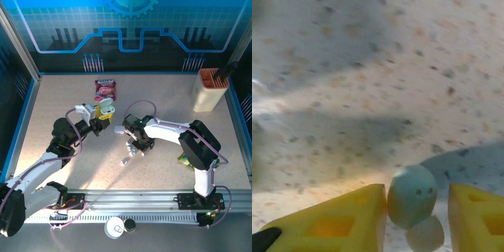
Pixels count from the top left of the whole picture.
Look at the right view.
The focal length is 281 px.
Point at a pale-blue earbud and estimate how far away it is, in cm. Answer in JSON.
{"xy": [410, 193], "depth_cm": 8.5}
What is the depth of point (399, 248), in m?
0.109
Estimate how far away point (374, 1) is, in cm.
7.3
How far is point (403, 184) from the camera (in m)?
0.086
